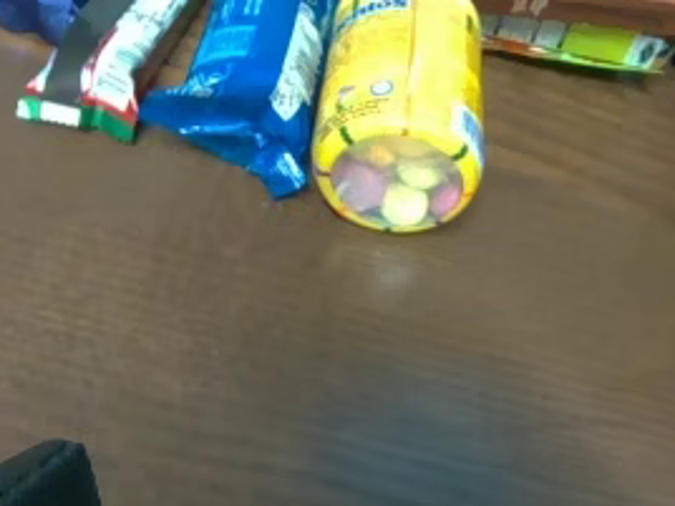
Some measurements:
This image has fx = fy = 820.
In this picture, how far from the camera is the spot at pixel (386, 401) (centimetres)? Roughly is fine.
25 centimetres
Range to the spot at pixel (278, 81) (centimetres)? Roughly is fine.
27 centimetres
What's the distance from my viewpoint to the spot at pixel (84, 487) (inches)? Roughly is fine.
4 inches
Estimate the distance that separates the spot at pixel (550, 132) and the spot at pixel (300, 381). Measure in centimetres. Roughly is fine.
16 centimetres
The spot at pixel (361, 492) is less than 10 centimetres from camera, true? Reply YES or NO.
NO
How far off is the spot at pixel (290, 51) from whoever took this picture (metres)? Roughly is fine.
0.28 metres
